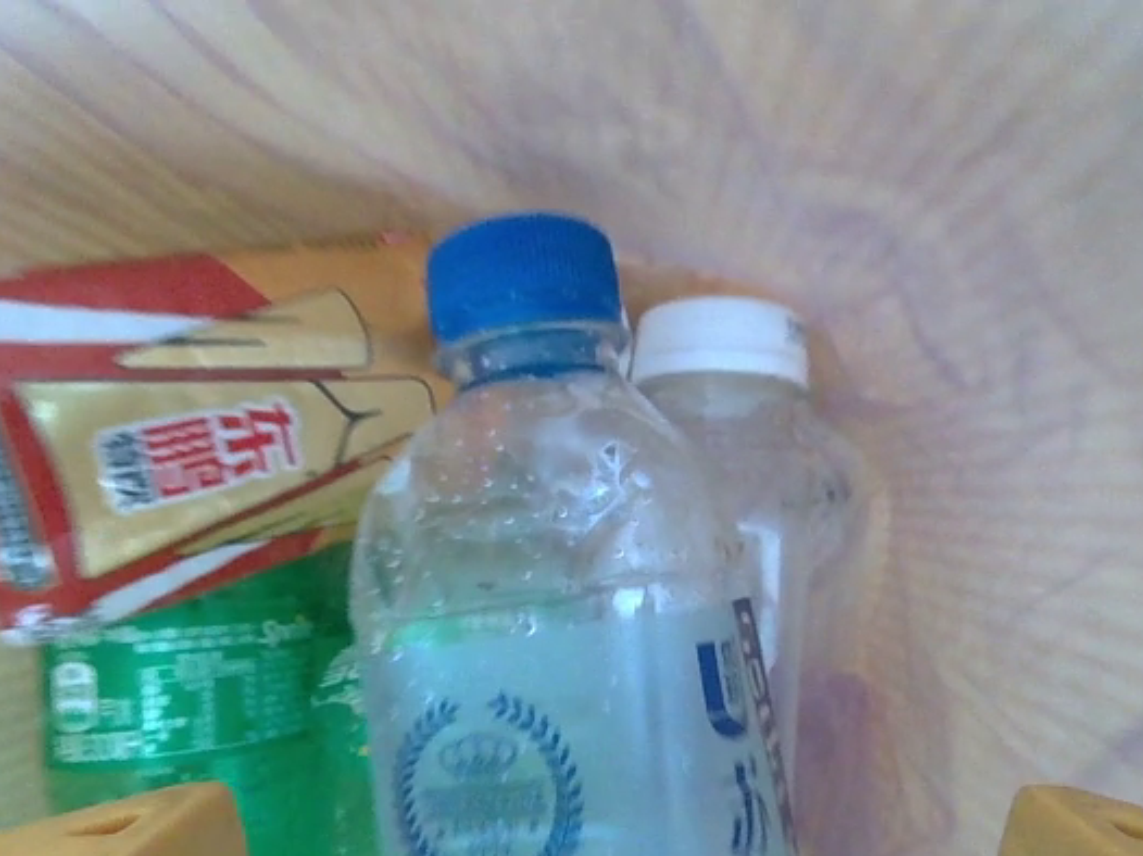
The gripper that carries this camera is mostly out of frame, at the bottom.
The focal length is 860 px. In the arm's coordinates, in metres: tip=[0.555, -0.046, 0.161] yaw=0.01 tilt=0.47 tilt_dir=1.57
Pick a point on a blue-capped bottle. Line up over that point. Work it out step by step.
Blue-capped bottle: pixel (555, 718)
Going straight down, the gripper lands at: (620, 780)
Gap right in the image ≈ -0.009 m
Gap up in the image ≈ 0.007 m
Image right, in the arm's axes = (cos(yaw), sin(yaw)) = (cos(0.01), sin(0.01)) = (1.000, 0.010)
Image up, in the arm's axes = (-sin(yaw), cos(yaw)) = (-0.010, 1.000)
Move = gap right × image right + gap up × image up = -0.009 × (1.000, 0.010) + 0.007 × (-0.010, 1.000) = (-0.009, 0.007) m
Goal = tip + move = (0.555, -0.046) + (-0.009, 0.007) = (0.546, -0.039) m
Length of the move = √((-0.009)² + 0.007²) = 0.011 m
Lined up to begin with (within 0.02 m)? 0.011 < 0.02, so yes
